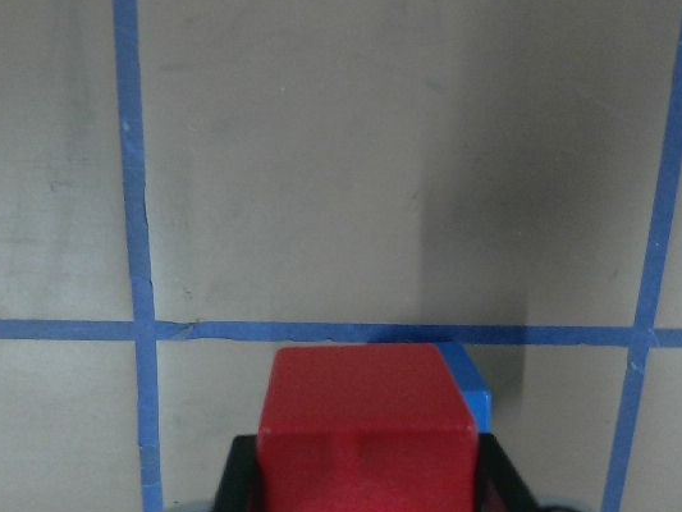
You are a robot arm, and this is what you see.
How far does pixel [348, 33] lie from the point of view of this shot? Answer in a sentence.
Pixel [348, 33] has a depth from the camera of 24.9cm.
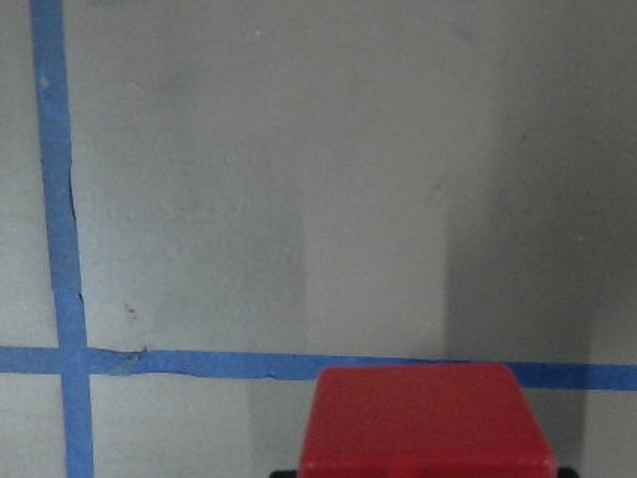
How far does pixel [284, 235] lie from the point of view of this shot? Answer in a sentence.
Pixel [284, 235] has a depth from the camera of 23.6cm.
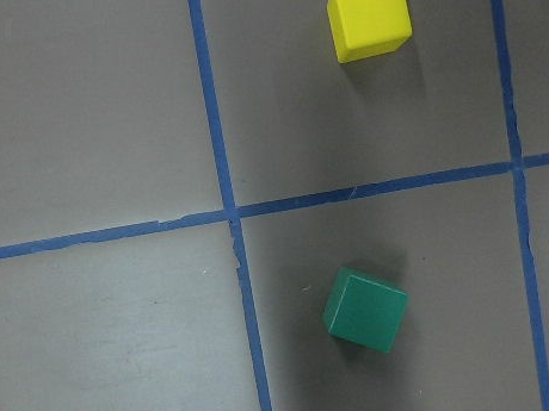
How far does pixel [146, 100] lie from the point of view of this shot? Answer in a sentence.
Pixel [146, 100] has a depth from the camera of 46.5cm.
